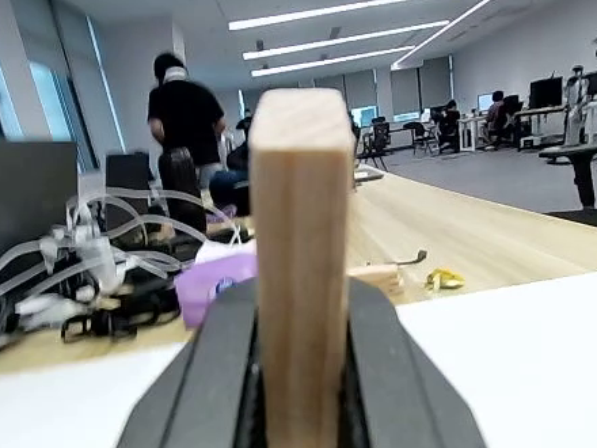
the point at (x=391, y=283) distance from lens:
481 mm
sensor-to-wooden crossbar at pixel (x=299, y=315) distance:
62 mm
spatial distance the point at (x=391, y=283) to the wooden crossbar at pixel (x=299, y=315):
436 mm
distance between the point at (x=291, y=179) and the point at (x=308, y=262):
12 mm
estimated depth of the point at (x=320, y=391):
66 mm
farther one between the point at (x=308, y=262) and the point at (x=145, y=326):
the point at (x=145, y=326)
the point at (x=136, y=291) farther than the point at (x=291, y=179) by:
495 mm
